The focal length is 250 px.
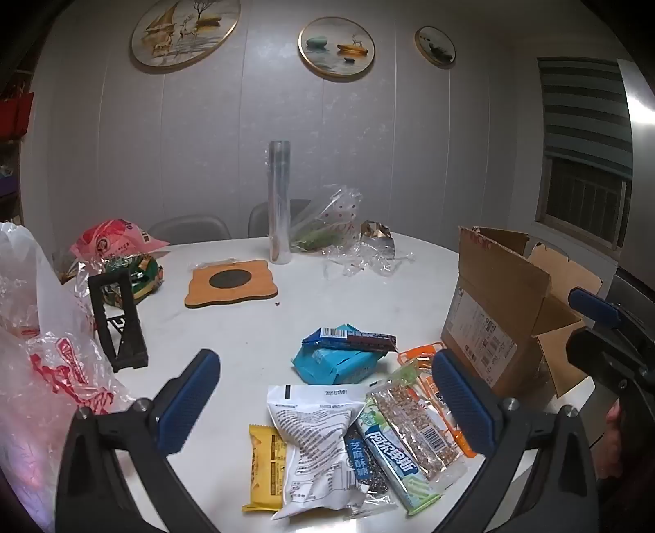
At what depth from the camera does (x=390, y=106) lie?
3.573ft

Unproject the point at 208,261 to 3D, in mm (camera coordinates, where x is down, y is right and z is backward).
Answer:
(-41, -315, -620)

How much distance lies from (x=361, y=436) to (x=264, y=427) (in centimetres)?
9.6

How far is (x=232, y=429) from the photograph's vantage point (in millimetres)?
215

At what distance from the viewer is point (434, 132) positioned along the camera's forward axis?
1.207 m

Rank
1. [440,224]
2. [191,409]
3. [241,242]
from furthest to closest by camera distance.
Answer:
[440,224]
[241,242]
[191,409]

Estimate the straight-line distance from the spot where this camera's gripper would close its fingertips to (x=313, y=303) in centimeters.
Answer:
32.6

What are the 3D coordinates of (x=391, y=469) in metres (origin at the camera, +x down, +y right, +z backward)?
(0.170, 0.058, -0.168)

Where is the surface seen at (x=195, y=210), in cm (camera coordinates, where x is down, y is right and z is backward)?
(-32.2, -63.9, -106.9)

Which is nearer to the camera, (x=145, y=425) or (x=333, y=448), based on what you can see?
(x=145, y=425)

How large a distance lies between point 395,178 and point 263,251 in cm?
93.5

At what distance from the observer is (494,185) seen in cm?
147.6

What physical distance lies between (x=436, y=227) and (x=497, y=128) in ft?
3.162

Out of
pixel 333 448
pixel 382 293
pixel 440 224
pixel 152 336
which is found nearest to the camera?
pixel 333 448

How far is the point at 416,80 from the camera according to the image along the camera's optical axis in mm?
1035

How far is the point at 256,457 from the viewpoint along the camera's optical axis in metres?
0.175

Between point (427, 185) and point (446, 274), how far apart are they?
0.970 metres

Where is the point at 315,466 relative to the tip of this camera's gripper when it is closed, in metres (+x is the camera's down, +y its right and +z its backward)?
(0.106, -0.008, -0.017)

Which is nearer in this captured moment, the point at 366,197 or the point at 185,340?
the point at 185,340

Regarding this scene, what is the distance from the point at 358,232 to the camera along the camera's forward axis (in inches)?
27.30

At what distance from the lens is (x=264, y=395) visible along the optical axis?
26.5 cm

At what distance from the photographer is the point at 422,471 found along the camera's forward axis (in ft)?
0.548

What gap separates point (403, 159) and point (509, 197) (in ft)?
3.579

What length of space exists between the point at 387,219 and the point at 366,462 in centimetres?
133.3

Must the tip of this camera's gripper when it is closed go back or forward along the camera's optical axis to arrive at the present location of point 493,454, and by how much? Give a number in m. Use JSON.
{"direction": "back", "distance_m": 0.085}

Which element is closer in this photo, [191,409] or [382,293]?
[191,409]

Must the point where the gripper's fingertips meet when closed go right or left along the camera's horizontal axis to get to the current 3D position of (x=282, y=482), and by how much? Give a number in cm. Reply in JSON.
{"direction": "left", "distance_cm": 3.6}
